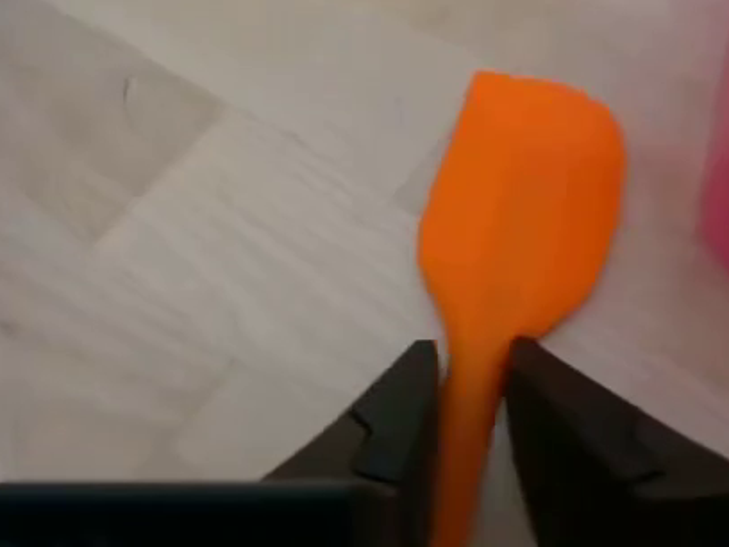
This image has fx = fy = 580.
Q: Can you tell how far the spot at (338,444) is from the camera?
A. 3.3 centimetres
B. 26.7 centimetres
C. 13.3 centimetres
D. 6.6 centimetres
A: D. 6.6 centimetres
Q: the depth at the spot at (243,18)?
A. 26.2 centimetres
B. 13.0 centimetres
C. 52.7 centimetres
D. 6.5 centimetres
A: B. 13.0 centimetres
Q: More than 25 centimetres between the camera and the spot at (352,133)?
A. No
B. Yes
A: A. No
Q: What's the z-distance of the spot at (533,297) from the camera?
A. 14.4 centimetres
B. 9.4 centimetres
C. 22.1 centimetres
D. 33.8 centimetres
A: B. 9.4 centimetres
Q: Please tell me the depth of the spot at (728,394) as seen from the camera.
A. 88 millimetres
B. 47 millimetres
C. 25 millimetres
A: A. 88 millimetres
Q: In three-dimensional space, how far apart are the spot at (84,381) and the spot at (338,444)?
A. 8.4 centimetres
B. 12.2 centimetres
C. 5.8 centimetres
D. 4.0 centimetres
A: C. 5.8 centimetres
